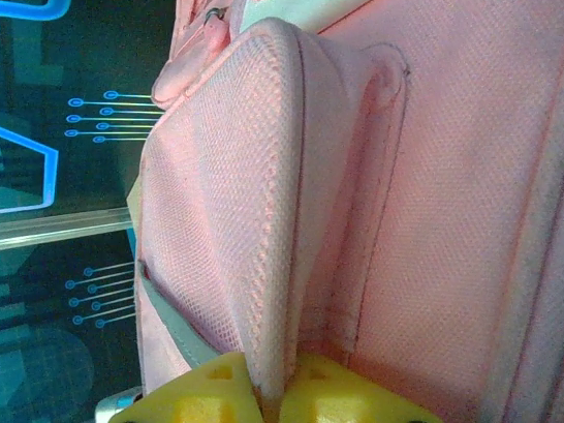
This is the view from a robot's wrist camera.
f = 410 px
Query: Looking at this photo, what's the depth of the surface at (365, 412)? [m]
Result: Around 0.067 meters.
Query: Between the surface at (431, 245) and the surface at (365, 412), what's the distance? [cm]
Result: roughly 3.9 centimeters
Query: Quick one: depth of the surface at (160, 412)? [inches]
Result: Depth: 2.5 inches.
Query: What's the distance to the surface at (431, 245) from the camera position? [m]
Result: 0.089 meters, roughly.
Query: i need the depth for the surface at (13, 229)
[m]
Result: Its depth is about 0.754 meters.
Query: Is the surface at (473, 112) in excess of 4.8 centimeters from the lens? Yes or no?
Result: Yes.
